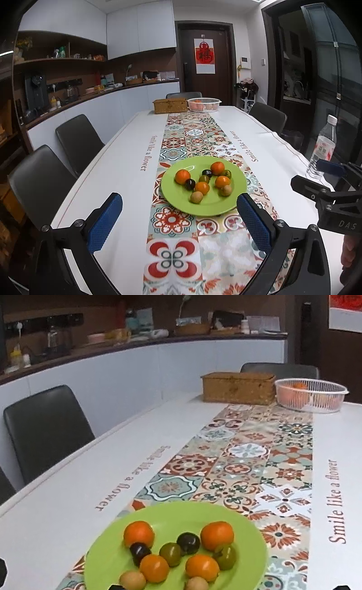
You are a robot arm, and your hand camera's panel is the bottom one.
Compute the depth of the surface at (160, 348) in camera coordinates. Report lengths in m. About 2.079 metres.
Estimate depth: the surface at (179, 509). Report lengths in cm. About 41.1 centimetres.
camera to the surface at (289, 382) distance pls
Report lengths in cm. About 103.8 centimetres.
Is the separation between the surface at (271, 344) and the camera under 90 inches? Yes.
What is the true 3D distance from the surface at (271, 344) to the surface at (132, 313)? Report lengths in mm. About 1218 millimetres.
